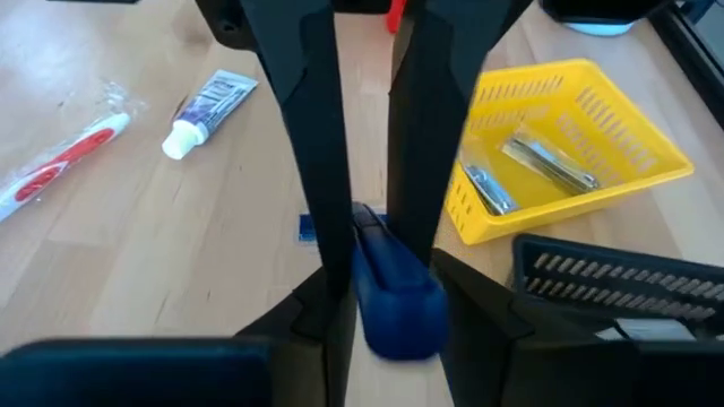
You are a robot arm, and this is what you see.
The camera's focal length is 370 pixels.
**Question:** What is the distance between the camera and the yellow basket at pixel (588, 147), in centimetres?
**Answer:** 28.9cm

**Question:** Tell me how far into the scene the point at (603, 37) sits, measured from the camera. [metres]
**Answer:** 0.410m

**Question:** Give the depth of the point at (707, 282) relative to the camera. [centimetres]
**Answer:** 20.0cm

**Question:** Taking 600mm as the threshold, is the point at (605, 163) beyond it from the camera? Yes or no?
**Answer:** No

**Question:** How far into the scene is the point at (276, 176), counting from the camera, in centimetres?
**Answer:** 26.5cm

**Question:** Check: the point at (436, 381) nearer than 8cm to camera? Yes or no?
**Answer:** No

